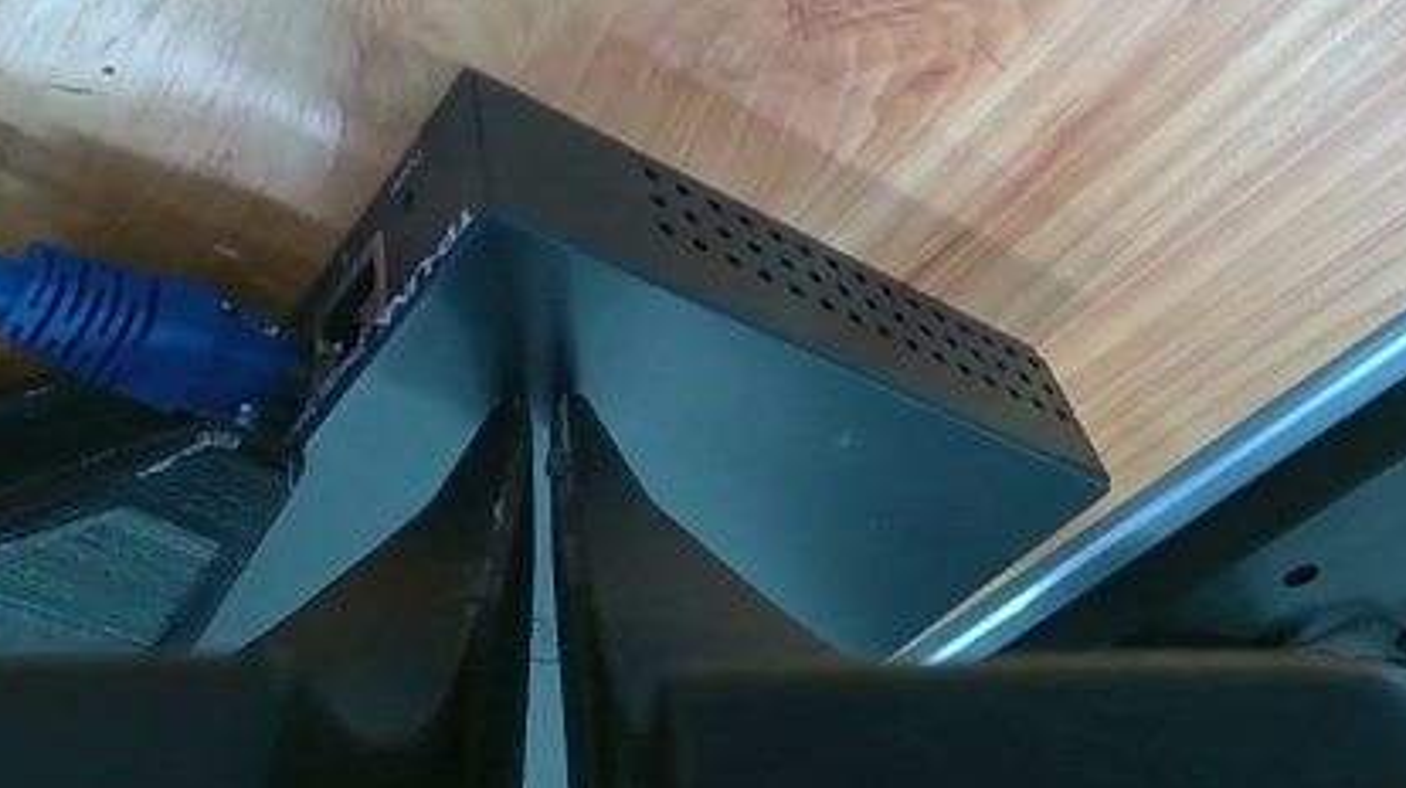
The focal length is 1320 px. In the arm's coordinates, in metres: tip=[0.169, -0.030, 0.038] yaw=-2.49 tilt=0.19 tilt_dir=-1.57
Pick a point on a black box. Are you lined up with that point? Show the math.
Black box: at (864, 446)
Going straight down, the gripper lands at: (519, 274)
Gap right in the picture: about 0.039 m
Gap up in the picture: about -0.010 m
Picture right, in the arm's axes = (cos(yaw), sin(yaw)) = (cos(-2.49), sin(-2.49)) = (-0.795, -0.606)
Picture up, in the arm's axes = (-sin(yaw), cos(yaw)) = (0.606, -0.795)
Move = gap right * picture right + gap up * picture up = 0.039 * (-0.795, -0.606) + (-0.010) * (0.606, -0.795) = (-0.037, -0.016) m
Goal = tip + move = (0.169, -0.030) + (-0.037, -0.016) = (0.132, -0.046) m
Distance to move = sqrt((-0.037)^2 + (-0.016)^2) = 0.040 m
Lined up (within 0.02 m)? 0.040 >= 0.02, so no
